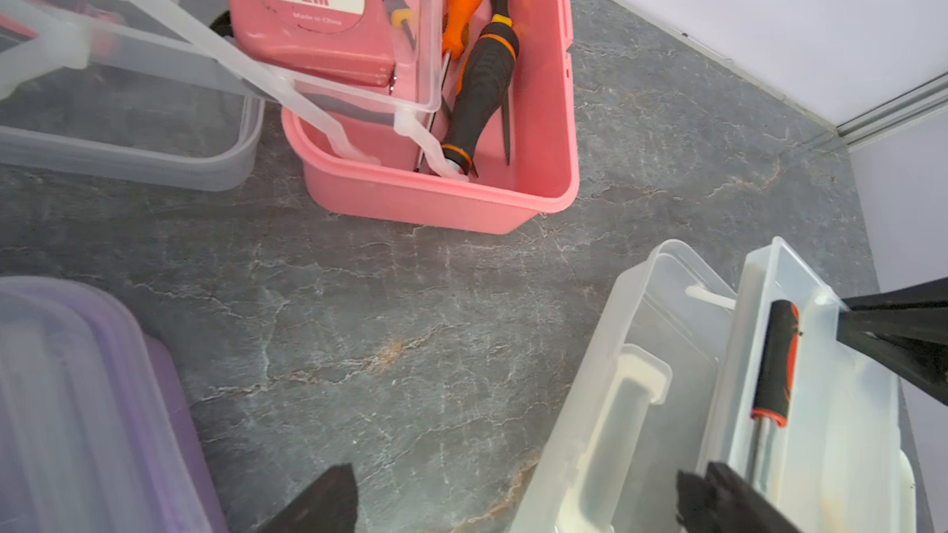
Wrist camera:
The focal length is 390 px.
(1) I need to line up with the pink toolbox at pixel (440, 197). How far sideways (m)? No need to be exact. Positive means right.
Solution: -0.04
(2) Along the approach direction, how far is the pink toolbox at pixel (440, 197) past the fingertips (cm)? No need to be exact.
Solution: 14
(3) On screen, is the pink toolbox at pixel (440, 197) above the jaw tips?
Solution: yes
